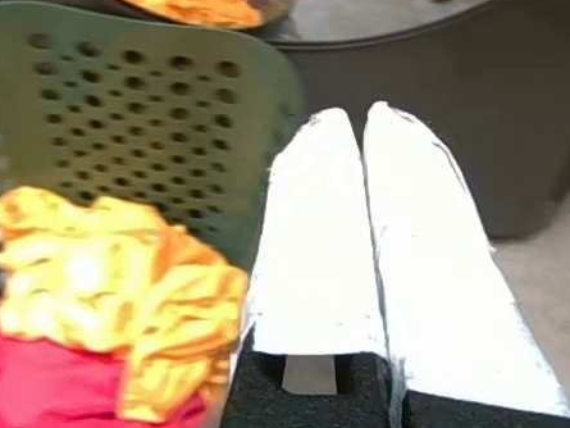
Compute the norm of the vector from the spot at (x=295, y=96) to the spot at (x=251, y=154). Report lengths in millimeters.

roughly 102 millimeters

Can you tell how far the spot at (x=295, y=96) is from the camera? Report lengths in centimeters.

Around 64.3 centimeters.

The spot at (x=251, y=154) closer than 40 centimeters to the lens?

no

